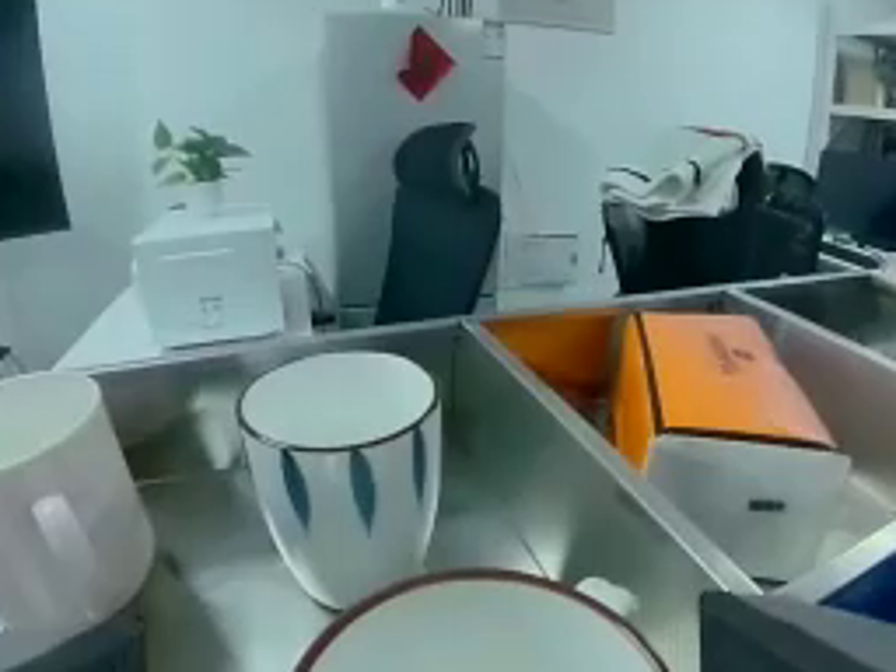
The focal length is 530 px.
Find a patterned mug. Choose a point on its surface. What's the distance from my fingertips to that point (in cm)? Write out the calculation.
Where the fingertips would meet: pixel (467, 605), depth ≈ 11.0 cm
Patterned mug: pixel (348, 470), depth ≈ 17.4 cm
Forward = object depth − fingertip depth = 17.4 − 11.0 = 6.4 cm
Right of the fingertips ≈ -3.6 cm
Down from the fingertips ≈ -1.7 cm
Straight-line distance = √(forward² + right² + down²) = √(6.4² + (-3.6)² + (-1.7)²) = 7.5 cm
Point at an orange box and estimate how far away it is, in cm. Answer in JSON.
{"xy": [726, 390], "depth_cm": 22.7}
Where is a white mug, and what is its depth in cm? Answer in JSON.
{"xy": [33, 498], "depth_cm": 15.7}
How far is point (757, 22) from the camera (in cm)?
198.5
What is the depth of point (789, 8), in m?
2.024
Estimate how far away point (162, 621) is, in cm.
20.0
